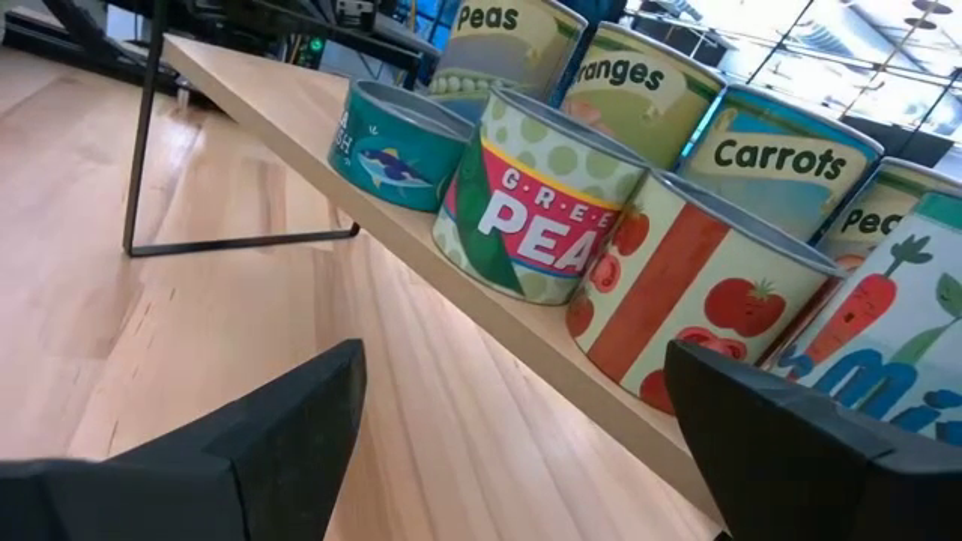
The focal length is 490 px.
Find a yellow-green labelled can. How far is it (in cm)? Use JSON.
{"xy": [642, 90], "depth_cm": 21.5}
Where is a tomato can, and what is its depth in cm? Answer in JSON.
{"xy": [702, 278], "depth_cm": 13.2}
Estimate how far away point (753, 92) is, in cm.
19.7
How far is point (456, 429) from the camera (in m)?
0.314
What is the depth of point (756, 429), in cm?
7.8
